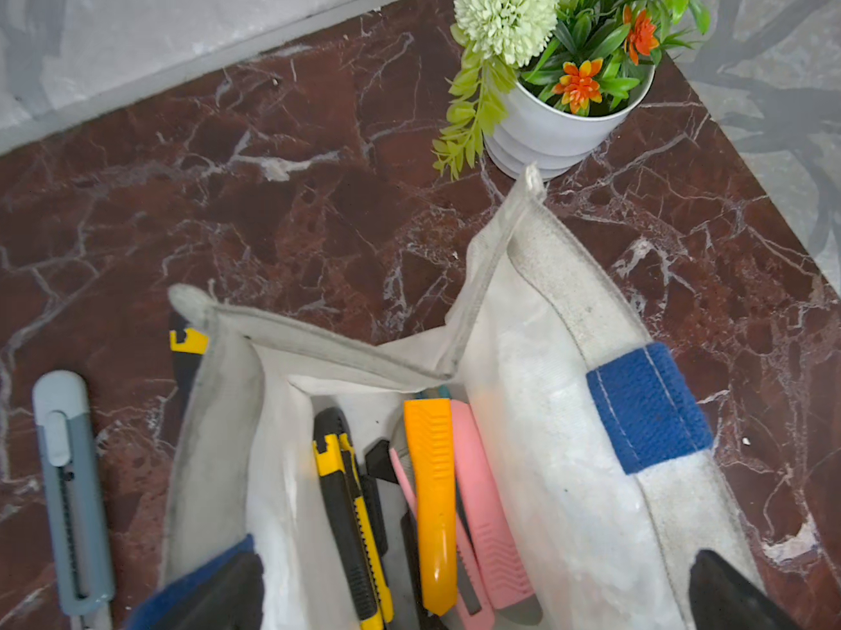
Calculate the end-effector-frame translation, excluding approach, that aligns the gripper with the marble at (x=259, y=186). Report lengths in centimetres. Answer: left by 18.6cm; up by 2.5cm
What's the along-axis gap between the gripper tips and the yellow-and-black cutter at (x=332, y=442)? Report lengths in centimetres. Answer: about 17.2cm
What's the left-right separation from the fingertips to the yellow-and-black cutter? Report lengths in centimetres. Answer: left by 10.3cm
How far forward of the tool tip is the marble at (x=259, y=186), along the tool axis? Report lengths in centimetres. Answer: about 31.3cm
